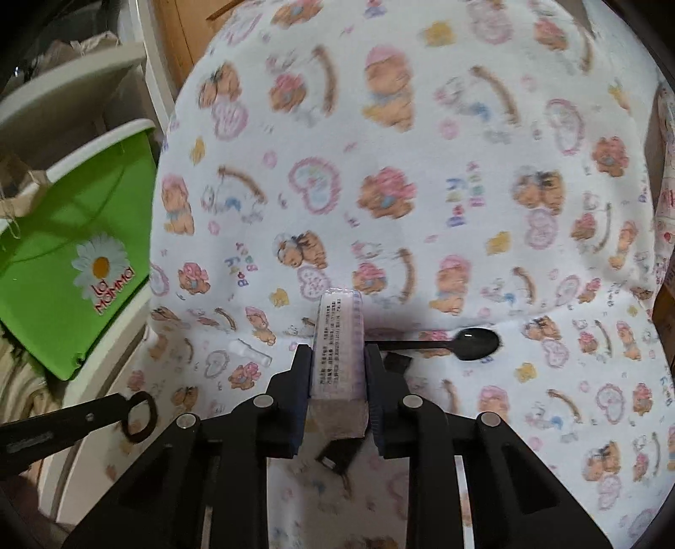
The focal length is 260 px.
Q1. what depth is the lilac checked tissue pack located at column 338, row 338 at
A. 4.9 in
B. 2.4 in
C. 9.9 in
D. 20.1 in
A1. A

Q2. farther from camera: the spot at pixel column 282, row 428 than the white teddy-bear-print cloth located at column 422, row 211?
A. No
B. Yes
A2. A

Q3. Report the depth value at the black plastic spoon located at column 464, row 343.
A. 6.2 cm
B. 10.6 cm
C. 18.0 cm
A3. C

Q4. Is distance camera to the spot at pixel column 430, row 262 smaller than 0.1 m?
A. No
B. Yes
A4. A

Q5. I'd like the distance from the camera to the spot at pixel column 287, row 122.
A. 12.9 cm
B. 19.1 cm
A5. A

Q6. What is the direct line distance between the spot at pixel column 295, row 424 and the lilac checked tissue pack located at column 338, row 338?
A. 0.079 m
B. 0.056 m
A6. B

